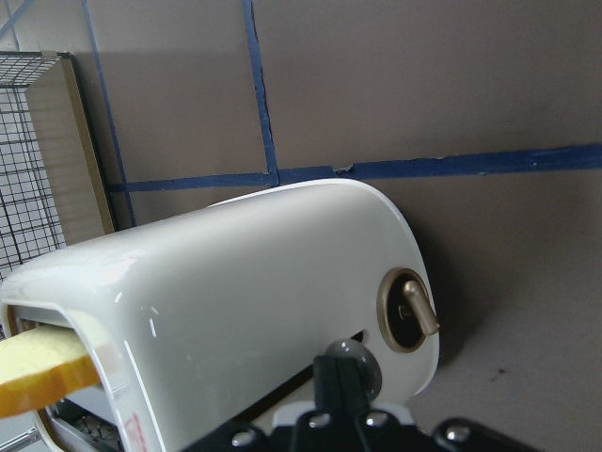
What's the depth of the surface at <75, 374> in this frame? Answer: Approximately 16.8 centimeters.
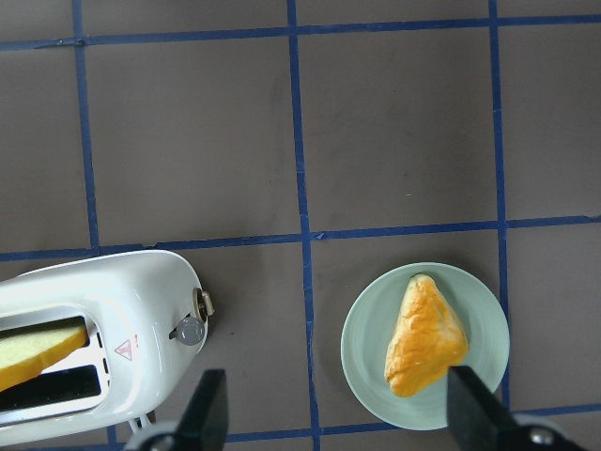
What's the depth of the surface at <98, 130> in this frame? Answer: Approximately 49.7 centimeters.
